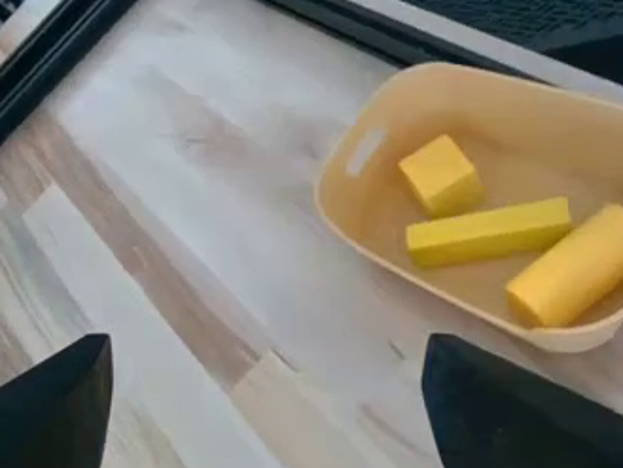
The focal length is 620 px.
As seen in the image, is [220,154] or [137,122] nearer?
[220,154]

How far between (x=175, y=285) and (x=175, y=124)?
14.7 cm

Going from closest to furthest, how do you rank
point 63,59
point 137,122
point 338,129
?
point 338,129 → point 137,122 → point 63,59

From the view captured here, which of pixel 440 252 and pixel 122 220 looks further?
pixel 122 220

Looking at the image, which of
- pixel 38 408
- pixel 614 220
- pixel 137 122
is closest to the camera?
pixel 38 408

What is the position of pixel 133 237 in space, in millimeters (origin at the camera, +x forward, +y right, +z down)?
(444, -133, 3)

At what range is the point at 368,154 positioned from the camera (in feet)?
1.135

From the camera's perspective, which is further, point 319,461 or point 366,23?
point 366,23

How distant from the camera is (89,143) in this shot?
51.9cm

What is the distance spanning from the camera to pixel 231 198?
427 millimetres

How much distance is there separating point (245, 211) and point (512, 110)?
0.579 ft

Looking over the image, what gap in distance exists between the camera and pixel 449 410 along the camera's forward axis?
0.326 feet

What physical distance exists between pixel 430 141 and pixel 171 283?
189 mm

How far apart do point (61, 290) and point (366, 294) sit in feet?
0.779

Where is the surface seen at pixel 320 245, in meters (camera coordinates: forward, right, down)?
(0.383, 0.004, 0.007)

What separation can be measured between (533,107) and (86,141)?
1.205 feet

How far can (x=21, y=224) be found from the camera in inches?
19.69

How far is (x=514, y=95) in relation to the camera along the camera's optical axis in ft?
1.033

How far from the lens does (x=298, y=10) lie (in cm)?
48.1

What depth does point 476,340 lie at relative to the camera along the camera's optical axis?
0.324 m

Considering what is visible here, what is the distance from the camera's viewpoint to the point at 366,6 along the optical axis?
447 mm

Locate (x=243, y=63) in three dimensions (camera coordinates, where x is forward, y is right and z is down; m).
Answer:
(0.491, -0.056, -0.135)

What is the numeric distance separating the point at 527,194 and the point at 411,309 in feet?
0.283
